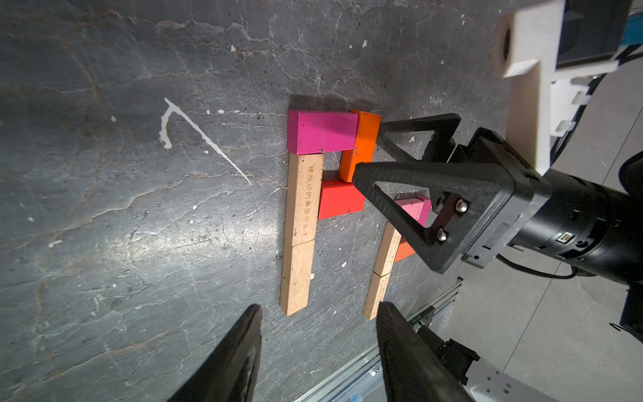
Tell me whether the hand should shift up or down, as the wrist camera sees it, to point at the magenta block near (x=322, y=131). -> up
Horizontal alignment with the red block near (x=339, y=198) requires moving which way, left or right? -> right
